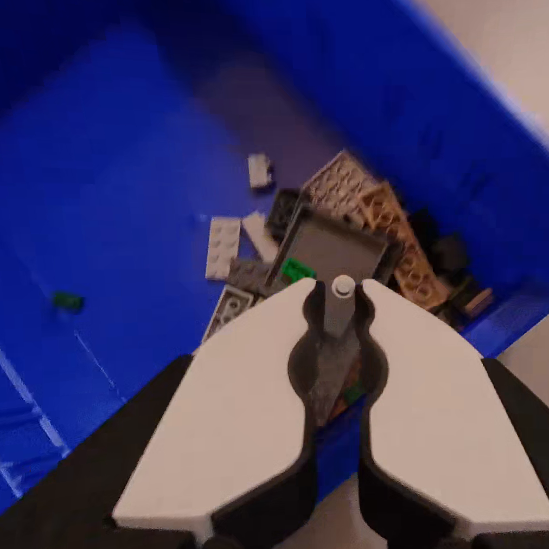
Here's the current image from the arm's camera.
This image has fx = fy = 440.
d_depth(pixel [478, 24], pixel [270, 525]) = 169mm
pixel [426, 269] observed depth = 199mm
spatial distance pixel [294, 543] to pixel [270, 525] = 170mm
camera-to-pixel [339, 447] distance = 163mm
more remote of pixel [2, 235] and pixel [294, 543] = pixel [2, 235]
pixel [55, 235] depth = 275mm
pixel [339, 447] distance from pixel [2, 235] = 229mm
